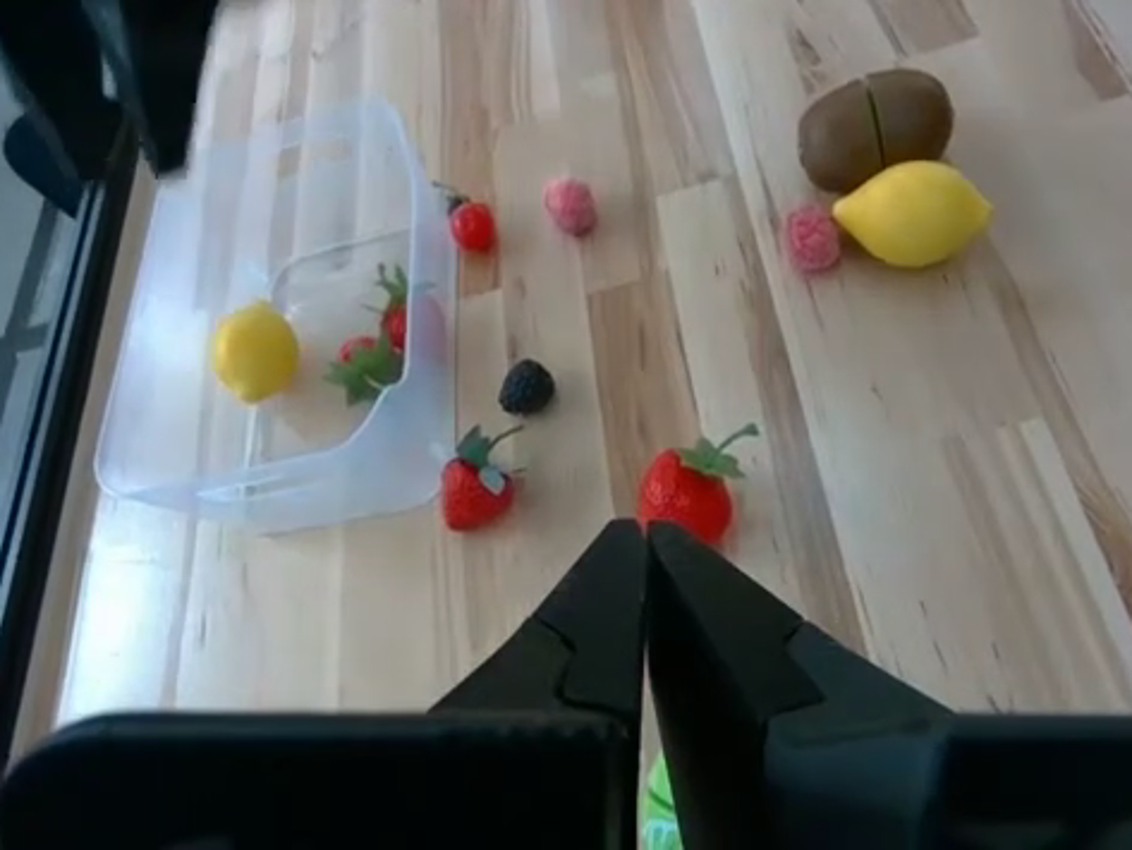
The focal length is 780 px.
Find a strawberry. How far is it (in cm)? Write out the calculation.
Position in the image: (683, 494)
Endpoints: (653, 461), (727, 483)
Span in the image = sqrt((727 - 653)^2 + (483 - 461)^2) = 77 px
Physical span: about 3.0 cm
Distance = focal length * physical span / span in the image = 780 * 3.0 / 77 = 30.4 cm
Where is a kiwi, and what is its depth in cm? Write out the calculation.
Position in the image: (874, 123)
Endpoints: (855, 79), (888, 164)
Span in the image = sqrt((888 - 855)^2 + (164 - 79)^2) = 91 px
Physical span: about 3.9 cm
Distance = focal length * physical span / span in the image = 780 * 3.9 / 91 = 33.4 cm
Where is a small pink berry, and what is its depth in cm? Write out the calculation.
Position in the image: (566, 195)
Endpoints: (559, 180), (586, 234)
Span in the image = sqrt((586 - 559)^2 + (234 - 180)^2) = 60 px
Physical span: about 3.0 cm
Distance = focal length * physical span / span in the image = 780 * 3.0 / 60 = 39.0 cm
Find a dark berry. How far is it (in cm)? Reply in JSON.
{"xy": [527, 391], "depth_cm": 35.0}
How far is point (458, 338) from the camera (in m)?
0.392
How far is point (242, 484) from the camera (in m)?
0.376
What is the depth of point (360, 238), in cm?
44.4
